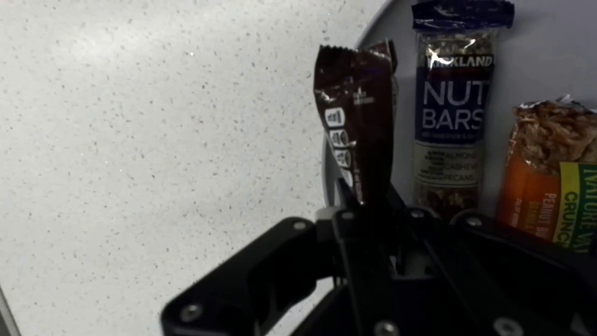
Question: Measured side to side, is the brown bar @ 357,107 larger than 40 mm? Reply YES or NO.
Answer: NO

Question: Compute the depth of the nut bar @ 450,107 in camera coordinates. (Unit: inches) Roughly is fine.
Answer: 7 in

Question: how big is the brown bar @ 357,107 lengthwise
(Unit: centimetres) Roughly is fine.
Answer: 5 cm

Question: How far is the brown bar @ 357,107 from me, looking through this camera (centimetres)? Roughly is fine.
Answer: 13 cm

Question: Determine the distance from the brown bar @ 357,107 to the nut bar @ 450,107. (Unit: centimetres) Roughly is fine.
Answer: 7 cm

